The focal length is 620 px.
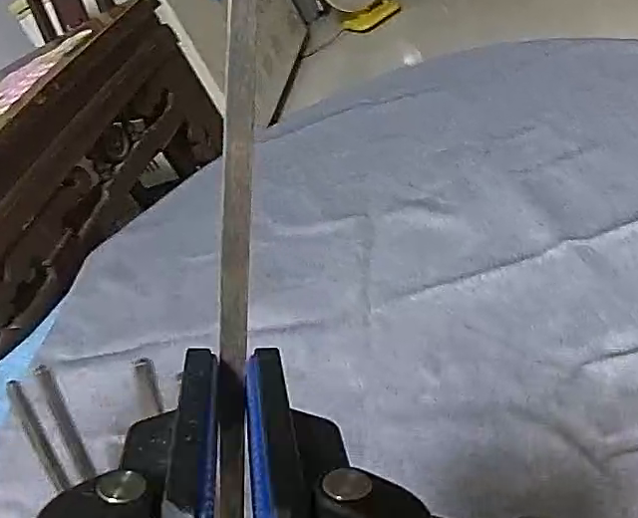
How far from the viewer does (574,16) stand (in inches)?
76.90

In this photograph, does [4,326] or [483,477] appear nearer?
[483,477]

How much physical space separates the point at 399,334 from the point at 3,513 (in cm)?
37.3

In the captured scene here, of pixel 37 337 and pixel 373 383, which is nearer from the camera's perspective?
pixel 373 383

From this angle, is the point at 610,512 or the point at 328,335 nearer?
the point at 610,512

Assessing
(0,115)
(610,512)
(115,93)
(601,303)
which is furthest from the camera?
(115,93)

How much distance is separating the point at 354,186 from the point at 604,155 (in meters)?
0.253

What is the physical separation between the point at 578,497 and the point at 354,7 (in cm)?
260.3

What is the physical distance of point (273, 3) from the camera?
2.486 metres

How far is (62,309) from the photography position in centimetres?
67.1

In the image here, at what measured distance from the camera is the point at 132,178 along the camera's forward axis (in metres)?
0.897

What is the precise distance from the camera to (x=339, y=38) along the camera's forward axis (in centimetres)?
267.9

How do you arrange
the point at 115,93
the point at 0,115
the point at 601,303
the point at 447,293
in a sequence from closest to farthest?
the point at 601,303 → the point at 447,293 → the point at 0,115 → the point at 115,93

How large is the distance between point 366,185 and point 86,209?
410mm

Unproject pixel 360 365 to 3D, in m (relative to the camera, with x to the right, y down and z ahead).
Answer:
(0.031, 0.078, 0.448)

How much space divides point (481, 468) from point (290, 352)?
0.633 feet

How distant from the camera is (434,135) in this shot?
62.6 cm

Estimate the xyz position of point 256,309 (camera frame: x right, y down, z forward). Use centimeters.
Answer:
(-5.5, 4.5, 54.2)

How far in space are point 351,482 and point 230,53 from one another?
0.261ft

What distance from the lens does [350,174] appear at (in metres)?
0.637

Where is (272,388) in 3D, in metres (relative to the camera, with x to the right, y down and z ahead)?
(-0.008, 0.024, 0.114)

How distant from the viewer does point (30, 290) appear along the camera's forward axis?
0.690 metres

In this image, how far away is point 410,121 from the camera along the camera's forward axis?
0.668 metres
